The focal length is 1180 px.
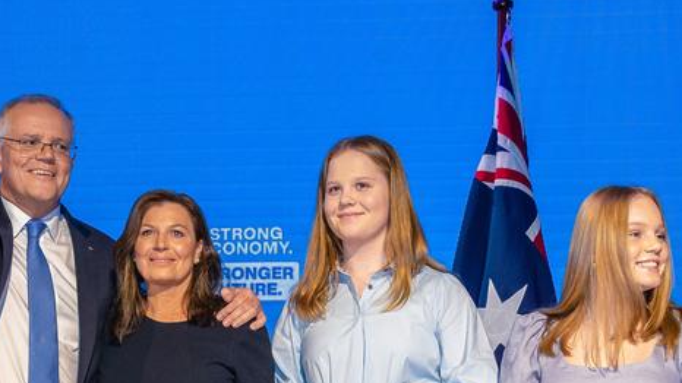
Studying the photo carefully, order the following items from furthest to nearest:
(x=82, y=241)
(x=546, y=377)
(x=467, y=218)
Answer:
(x=467, y=218) → (x=82, y=241) → (x=546, y=377)

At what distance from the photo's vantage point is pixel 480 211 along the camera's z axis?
392 centimetres

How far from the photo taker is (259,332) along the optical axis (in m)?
3.18

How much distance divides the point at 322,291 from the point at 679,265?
1687mm

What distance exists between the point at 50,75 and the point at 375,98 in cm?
122

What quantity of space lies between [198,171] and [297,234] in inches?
17.0

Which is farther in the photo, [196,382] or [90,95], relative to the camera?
[90,95]

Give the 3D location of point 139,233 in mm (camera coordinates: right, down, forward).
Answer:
(-558, 116, 3258)

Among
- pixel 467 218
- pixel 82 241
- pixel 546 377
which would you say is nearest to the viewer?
pixel 546 377

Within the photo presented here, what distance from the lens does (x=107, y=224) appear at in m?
4.35

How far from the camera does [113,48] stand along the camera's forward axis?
434cm

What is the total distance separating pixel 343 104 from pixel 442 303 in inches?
60.3

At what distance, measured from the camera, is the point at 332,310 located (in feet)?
9.49

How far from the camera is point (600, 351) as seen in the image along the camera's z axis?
9.15 feet

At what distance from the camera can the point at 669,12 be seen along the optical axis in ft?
13.7

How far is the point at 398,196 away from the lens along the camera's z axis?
2909 millimetres

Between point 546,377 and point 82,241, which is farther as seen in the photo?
point 82,241

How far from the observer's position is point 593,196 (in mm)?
2849

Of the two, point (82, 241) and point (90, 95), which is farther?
point (90, 95)

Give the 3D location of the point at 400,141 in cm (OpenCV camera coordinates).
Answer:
(21, -18, 421)

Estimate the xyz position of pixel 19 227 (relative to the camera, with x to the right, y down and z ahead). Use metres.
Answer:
(-0.89, 0.10, 3.24)

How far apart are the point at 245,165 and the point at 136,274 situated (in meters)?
1.07

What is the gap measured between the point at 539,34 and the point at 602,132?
41cm
